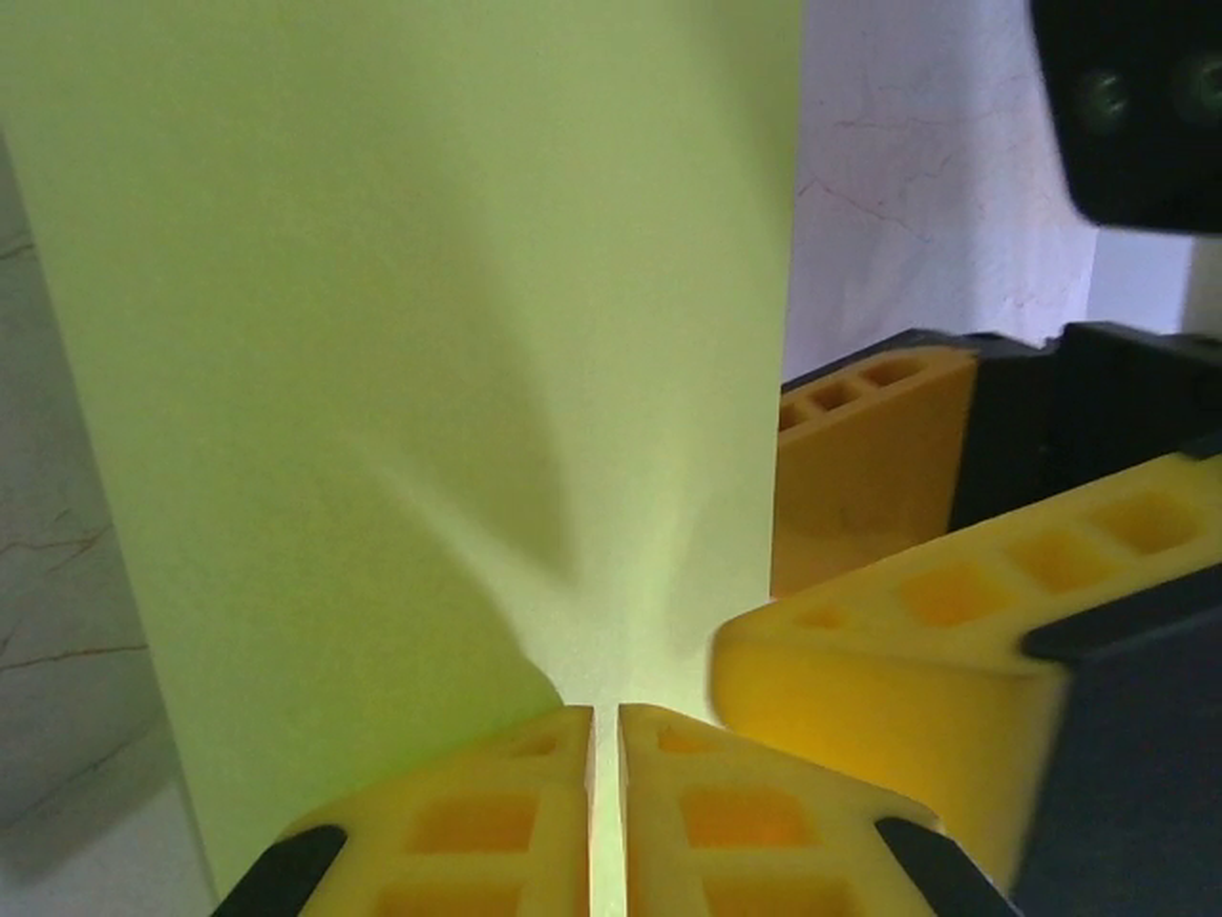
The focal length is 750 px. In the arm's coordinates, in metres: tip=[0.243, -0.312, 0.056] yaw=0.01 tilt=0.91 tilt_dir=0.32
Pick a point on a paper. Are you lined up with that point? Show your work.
Paper: pixel (419, 325)
Spot straight below the gripper: (481, 687)
Error right in the picture ~ -0.006 m
Error up in the picture ~ 0.051 m
Picture right, in the arm's axes = (cos(yaw), sin(yaw)) = (cos(0.01), sin(0.01)) = (1.000, 0.010)
Picture up, in the arm's axes = (-sin(yaw), cos(yaw)) = (-0.010, 1.000)
Move = error right * picture right + error up * picture up = -0.006 * (1.000, 0.010) + 0.051 * (-0.010, 1.000) = (-0.007, 0.051) m
New position = tip + move = (0.243, -0.312) + (-0.007, 0.051) = (0.236, -0.261) m
Distance to move = sqrt((-0.007)**2 + 0.051**2) = 0.051 m
Lined up (within 0.02 m)? 0.051 >= 0.02, so no
